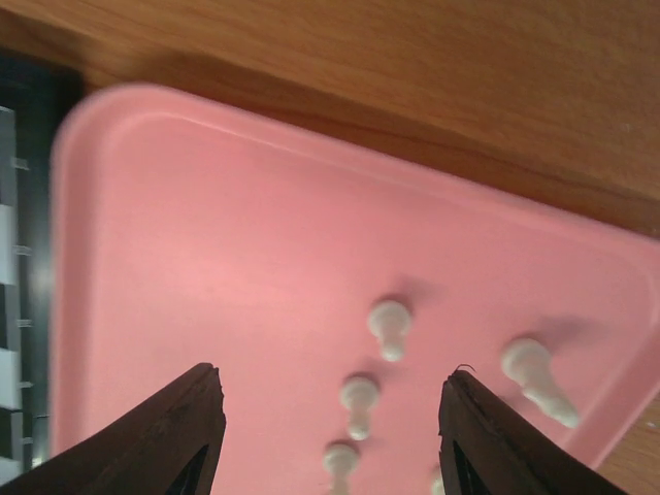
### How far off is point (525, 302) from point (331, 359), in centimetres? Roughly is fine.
roughly 8 centimetres

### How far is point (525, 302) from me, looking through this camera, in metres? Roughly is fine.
0.15 metres, roughly.

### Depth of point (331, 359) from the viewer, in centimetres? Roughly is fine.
About 16 centimetres.

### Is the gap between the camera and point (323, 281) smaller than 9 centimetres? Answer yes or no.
No

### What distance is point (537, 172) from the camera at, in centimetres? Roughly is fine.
Depth: 13 centimetres.

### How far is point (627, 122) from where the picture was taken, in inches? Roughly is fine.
That's 5 inches.

